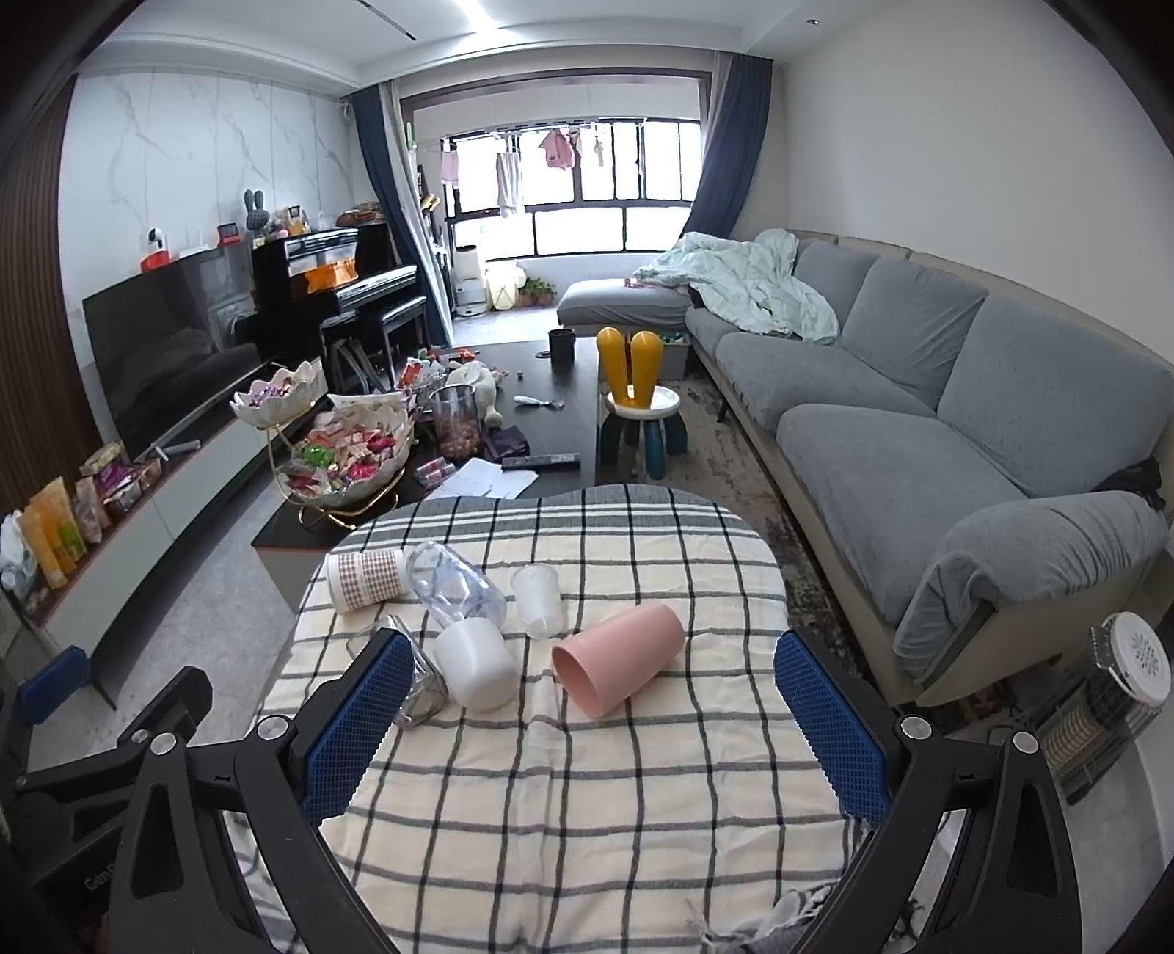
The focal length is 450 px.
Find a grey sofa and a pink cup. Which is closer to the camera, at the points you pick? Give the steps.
Grey sofa: pixel (916, 410), depth ≈ 113.3 cm
Pink cup: pixel (616, 664), depth ≈ 34.8 cm
Comparison: 34.8 < 113.3
Answer: pink cup
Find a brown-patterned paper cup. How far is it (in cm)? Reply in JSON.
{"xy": [366, 579], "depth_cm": 44.8}
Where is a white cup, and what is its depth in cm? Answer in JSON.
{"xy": [475, 664], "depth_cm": 35.6}
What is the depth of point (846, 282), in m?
1.671
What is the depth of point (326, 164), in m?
2.115
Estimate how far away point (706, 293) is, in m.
2.064
